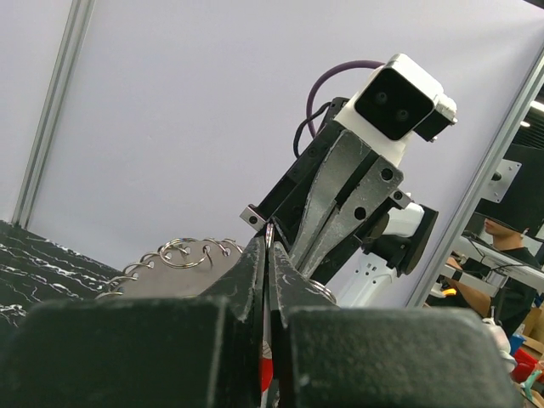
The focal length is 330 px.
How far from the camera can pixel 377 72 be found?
21.5 cm

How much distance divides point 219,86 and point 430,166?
543mm

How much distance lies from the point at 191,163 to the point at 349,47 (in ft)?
1.530

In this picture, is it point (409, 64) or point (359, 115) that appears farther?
point (359, 115)

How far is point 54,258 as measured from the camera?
0.761 m

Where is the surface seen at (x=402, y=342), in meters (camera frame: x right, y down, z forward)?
(0.013, 0.013, 0.032)

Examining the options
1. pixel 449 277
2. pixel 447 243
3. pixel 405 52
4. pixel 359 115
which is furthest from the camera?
pixel 449 277

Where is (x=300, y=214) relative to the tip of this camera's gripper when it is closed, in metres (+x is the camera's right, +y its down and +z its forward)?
(0.020, -0.014, 0.075)

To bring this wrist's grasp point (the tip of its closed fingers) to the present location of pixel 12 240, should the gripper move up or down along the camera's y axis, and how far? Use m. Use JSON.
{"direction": "down", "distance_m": 0.060}

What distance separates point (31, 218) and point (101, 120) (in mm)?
335

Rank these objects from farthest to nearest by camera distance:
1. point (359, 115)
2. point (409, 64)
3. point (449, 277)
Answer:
1. point (449, 277)
2. point (359, 115)
3. point (409, 64)

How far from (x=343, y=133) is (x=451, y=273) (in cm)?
87.1

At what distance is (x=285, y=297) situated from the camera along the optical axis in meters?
0.082

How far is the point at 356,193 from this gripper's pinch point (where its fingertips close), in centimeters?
8.3

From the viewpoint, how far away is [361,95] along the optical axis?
224 mm

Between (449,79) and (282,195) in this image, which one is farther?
(449,79)

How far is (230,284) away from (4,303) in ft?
2.239

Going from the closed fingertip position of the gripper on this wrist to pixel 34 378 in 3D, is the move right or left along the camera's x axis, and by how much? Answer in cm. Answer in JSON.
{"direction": "left", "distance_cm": 2.0}

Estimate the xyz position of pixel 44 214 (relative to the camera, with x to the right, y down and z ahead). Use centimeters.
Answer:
(-61.0, 2.0, 87.4)

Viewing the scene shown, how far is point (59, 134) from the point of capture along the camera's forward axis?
838 millimetres

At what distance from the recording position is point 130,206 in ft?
2.805

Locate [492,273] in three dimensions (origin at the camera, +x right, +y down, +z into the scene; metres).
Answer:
(0.623, 0.188, 0.931)

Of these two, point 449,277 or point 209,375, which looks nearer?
point 209,375

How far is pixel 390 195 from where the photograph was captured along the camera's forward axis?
21.7 centimetres

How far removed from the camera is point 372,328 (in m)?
0.033

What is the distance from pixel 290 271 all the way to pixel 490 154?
86.5 centimetres

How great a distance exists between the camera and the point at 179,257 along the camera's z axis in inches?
6.39
